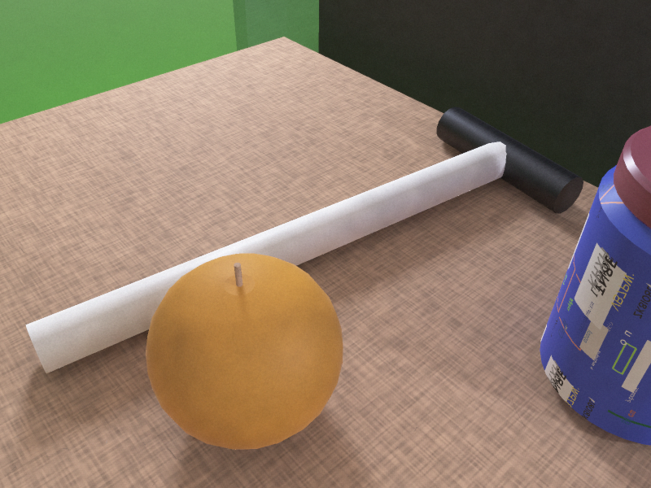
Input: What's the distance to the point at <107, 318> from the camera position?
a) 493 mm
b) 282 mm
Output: b
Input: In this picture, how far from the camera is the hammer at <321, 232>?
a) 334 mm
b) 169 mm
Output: a
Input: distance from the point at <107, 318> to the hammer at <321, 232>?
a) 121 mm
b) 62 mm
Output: a
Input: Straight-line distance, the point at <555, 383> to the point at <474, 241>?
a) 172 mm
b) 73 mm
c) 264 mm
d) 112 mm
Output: d
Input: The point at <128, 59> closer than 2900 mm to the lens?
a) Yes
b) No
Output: a
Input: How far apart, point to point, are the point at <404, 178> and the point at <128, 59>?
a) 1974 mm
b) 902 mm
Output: a
